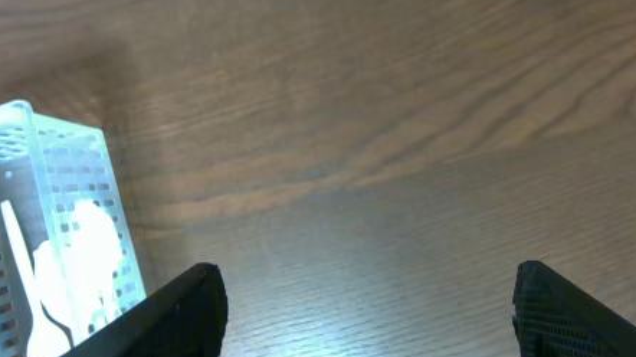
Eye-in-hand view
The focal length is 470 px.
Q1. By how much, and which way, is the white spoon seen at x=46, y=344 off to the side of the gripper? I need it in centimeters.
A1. 25.3 cm to the left

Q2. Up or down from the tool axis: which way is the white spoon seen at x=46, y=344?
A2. Down

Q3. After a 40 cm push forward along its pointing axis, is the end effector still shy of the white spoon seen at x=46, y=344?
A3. No

